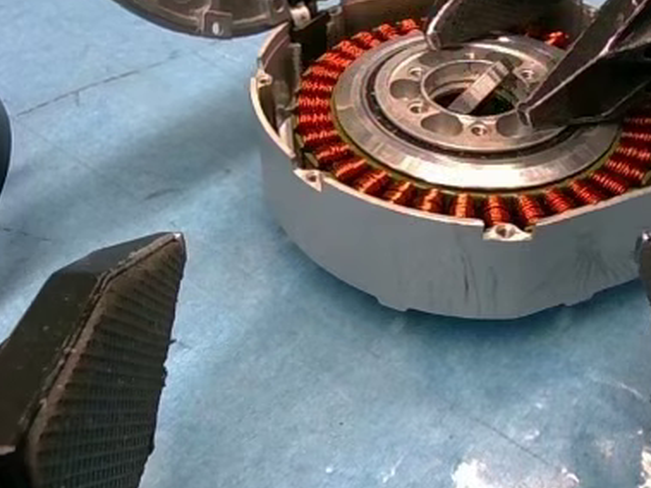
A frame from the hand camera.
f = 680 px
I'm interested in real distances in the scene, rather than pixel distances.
The spot at pixel <444, 411> and the spot at pixel <14, 344> sit about 7.6 centimeters from each other.
The range from the camera to the spot at pixel <435, 445> is 11.7 centimeters.
The straight-line distance between the spot at pixel <445, 227> and the spot at pixel <2, 54> is 17.0 centimeters.
Relative to the camera, the spot at pixel <303, 332> sits at a depth of 13.4 centimeters.
